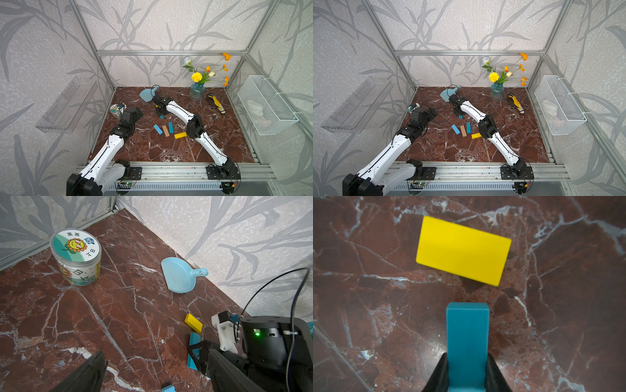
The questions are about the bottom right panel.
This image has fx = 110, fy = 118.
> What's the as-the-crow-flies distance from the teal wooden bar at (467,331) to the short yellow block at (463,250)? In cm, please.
roughly 5.1 cm
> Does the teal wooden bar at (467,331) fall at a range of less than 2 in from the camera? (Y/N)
N
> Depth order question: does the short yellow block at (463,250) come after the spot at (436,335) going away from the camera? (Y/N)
N
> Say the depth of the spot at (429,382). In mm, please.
roughly 64 mm
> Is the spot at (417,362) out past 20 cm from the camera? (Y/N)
N
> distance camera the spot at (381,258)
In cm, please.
roughly 9.5 cm
